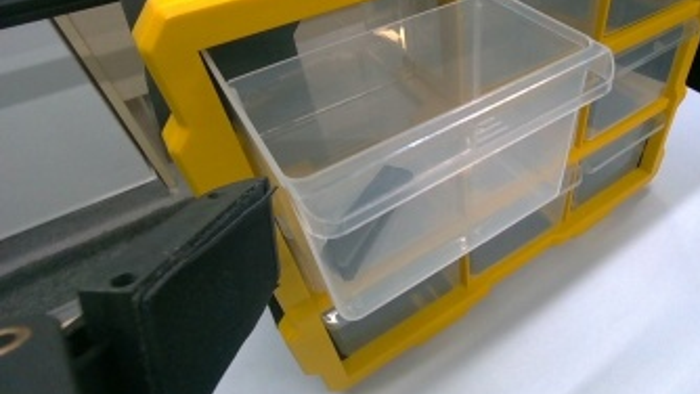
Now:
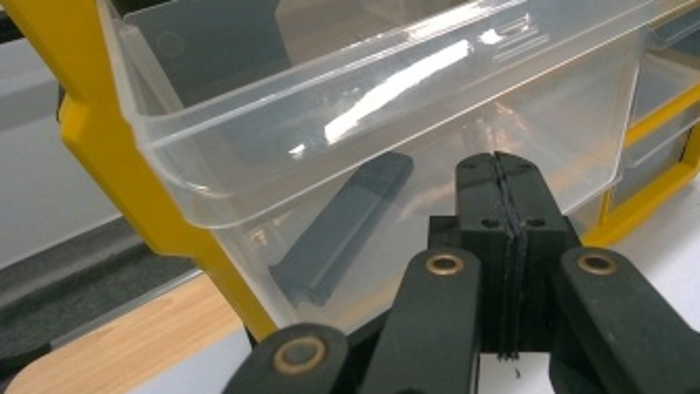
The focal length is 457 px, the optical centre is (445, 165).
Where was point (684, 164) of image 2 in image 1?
[640, 170]
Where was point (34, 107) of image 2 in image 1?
[33, 86]
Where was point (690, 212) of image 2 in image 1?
[643, 212]
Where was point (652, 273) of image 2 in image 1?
[605, 264]
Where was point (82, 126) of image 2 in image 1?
[184, 144]
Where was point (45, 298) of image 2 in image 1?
[38, 271]
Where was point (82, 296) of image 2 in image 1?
[76, 271]
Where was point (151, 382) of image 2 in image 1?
hidden
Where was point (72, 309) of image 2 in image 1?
[65, 282]
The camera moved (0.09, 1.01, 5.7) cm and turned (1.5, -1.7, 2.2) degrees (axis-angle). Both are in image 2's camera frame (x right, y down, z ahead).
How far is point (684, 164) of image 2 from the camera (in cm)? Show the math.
In image 1: (640, 170)
Lens distortion: small
Without the rotation = (640, 170) rotated by (-1.5, 1.7, -2.2) degrees = (657, 174)
Disparity in x = 657 - 684 = -27 px
Pixels from centre = 657 - 445 = 212 px
Depth = (focal length · move right - pixels from centre · move ahead) / disparity = (457 · 0.09 - 212 · 5.7) / (-27) = (41.13 - 1208.4) / (-27) = -1167.27 / (-27) = 43.2 cm
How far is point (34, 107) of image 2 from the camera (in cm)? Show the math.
In image 1: (33, 86)
Lens distortion: small
Without the rotation = (33, 86) rotated by (-1.5, 1.7, -2.2) degrees = (56, 115)
Disparity in x = 56 - 34 = 22 px
Pixels from centre = 56 - 445 = -389 px
Depth = (focal length · move right - pixels from centre · move ahead) / disparity = (457 · 0.09 - (-389) · 5.7) / 22 = (41.13 - (-2217.3)) / 22 = 2258.43 / 22 = 102.7 cm
